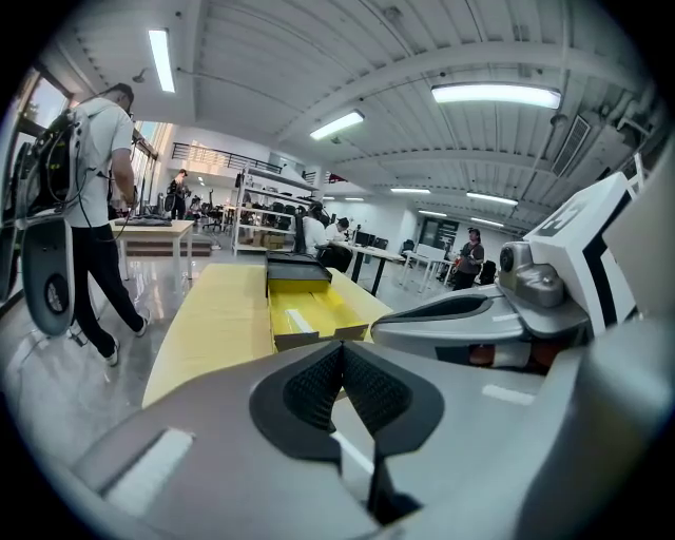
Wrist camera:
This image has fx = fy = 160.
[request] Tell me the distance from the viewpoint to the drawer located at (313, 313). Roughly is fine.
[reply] 467mm
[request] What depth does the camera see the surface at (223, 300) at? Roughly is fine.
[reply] 421mm
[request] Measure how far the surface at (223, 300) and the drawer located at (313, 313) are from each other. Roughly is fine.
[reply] 280mm
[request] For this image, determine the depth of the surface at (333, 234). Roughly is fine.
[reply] 2378mm
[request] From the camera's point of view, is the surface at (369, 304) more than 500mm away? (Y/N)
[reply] Y
